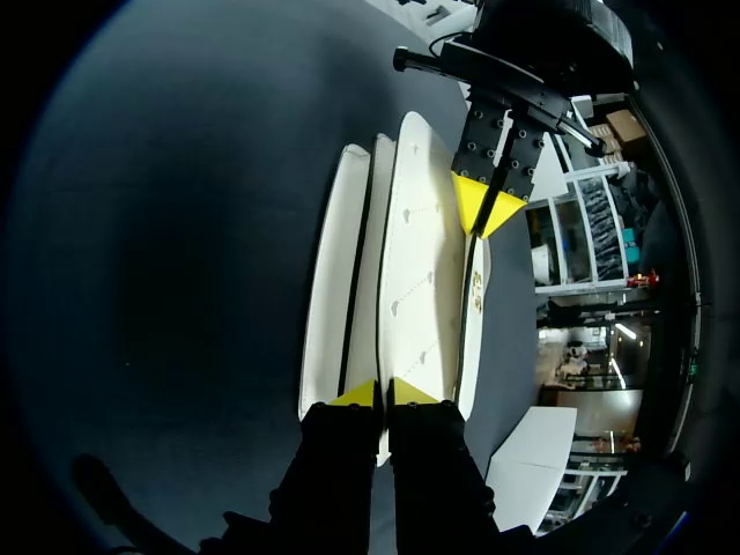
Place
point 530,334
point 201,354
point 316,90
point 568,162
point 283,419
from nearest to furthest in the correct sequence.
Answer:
point 201,354 → point 283,419 → point 316,90 → point 530,334 → point 568,162

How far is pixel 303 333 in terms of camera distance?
0.139 meters

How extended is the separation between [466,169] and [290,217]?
0.112 meters

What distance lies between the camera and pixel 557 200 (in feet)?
7.409

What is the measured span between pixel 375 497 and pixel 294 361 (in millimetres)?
153

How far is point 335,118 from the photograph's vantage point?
6.55 inches

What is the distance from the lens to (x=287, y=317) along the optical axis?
134 millimetres

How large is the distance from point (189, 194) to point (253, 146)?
5.3 cm

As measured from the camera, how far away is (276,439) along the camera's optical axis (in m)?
0.117

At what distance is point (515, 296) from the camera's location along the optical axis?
0.425 metres

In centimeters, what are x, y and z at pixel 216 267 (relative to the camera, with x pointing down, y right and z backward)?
(-1.0, -8.7, -10.7)

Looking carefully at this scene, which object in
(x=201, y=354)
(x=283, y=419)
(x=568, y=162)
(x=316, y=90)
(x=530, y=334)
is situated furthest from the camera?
(x=568, y=162)

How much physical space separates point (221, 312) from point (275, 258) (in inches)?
1.74

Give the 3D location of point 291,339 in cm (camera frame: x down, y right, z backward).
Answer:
(3.0, -5.3, -13.4)

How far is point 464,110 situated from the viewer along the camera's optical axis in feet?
1.254

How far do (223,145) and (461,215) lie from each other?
161 mm

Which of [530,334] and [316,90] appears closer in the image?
[316,90]

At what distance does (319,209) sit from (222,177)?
0.068 metres

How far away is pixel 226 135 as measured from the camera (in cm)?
10.7

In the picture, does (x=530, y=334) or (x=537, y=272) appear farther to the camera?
(x=537, y=272)

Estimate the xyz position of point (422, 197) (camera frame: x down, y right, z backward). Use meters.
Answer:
(-0.055, 0.024, -0.140)

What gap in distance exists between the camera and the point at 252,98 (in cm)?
11.6

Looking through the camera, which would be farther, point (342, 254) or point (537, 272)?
point (537, 272)
